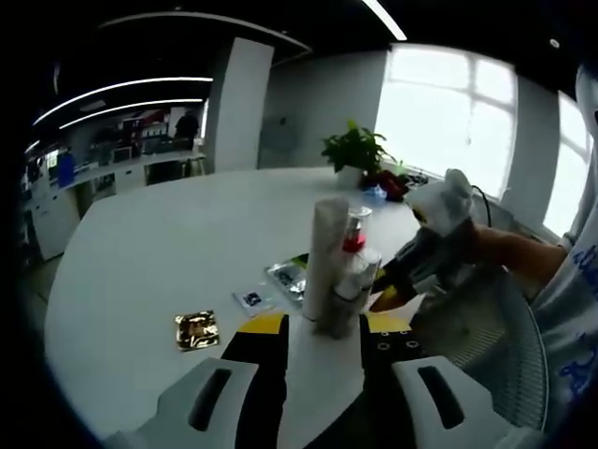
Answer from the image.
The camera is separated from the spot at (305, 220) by 59 centimeters.
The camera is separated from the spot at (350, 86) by 214 centimeters.
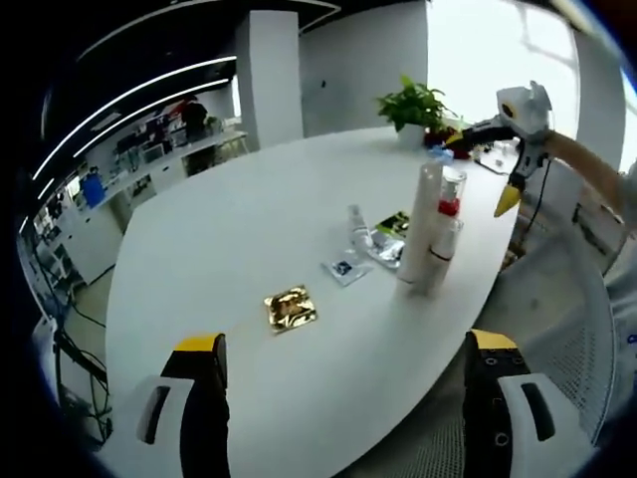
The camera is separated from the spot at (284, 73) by 196 centimeters.
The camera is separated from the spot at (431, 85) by 164 centimeters.
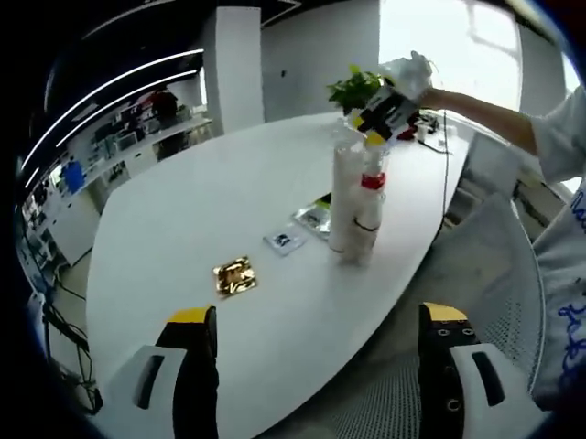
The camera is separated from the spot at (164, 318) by 21 centimeters.
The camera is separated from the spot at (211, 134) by 255 centimeters.
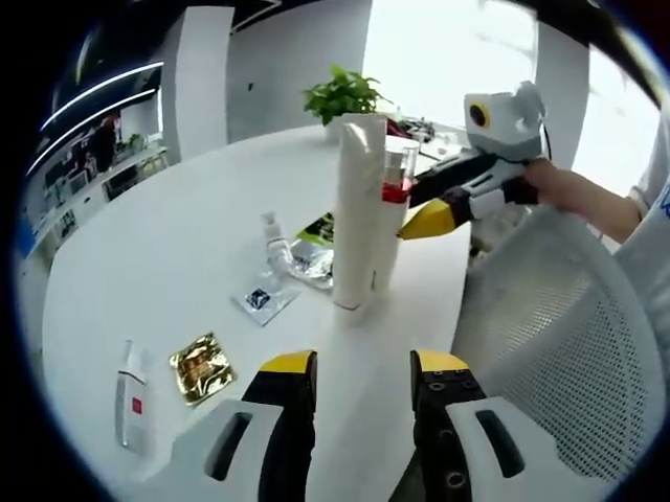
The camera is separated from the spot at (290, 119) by 226 centimeters.
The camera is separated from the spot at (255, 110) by 226 centimeters.
